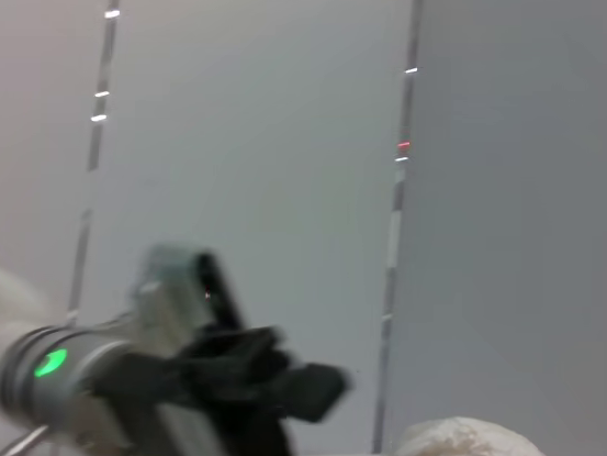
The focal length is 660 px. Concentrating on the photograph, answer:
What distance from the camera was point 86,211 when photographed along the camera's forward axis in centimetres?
76.5

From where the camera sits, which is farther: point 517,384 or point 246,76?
point 246,76

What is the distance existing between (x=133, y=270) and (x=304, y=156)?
25.4 centimetres

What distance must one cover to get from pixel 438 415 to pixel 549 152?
1.091 feet

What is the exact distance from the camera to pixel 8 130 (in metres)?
0.737

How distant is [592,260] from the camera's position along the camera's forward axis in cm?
60.7

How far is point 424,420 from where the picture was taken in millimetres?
810

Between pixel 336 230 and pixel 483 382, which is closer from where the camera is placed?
pixel 483 382

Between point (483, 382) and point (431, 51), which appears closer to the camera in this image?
point (483, 382)

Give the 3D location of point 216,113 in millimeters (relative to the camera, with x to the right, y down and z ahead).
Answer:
(-106, -140, 817)

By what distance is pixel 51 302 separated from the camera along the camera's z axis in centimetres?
75.2

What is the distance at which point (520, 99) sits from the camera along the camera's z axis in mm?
713

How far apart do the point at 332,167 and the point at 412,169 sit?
0.110m

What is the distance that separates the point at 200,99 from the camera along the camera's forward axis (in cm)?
81.0

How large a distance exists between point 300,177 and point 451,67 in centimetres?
23.6

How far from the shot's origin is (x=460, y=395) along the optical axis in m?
0.754

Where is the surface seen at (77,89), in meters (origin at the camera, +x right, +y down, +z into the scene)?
(-0.254, -0.156, 0.762)

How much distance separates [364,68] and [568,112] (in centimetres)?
31.2

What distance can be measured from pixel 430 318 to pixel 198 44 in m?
0.438

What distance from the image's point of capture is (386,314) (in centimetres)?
89.3

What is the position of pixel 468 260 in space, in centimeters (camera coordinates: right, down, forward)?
(19.1, 3.8, 76.4)
